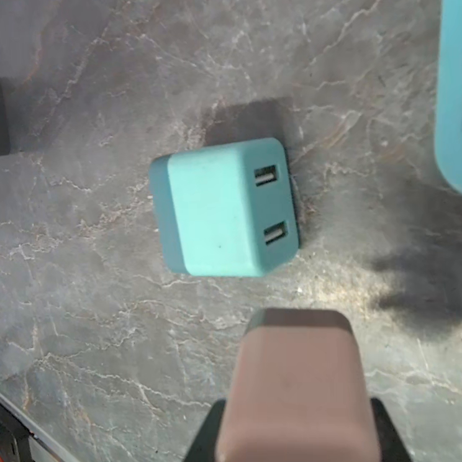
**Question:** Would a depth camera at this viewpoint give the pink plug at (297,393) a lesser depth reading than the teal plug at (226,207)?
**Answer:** yes

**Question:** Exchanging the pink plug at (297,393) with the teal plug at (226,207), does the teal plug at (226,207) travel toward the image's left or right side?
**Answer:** right

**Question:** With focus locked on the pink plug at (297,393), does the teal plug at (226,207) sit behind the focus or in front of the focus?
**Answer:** behind the focus

